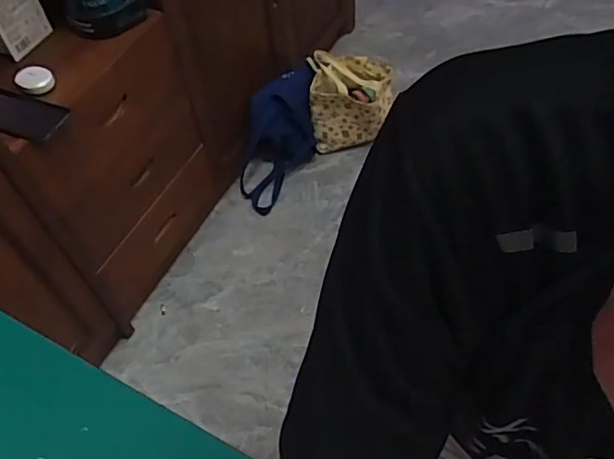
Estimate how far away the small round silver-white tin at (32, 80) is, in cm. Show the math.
Edges: (13, 80), (55, 80)
Actual span ≈ 7.1 cm
Span in the image = 55 - 13 = 42 px
Focal length ≈ 570 px
Distance from the camera = focal length * actual span / span in the image = 570 * 7.1 / 42 = 96.4 cm
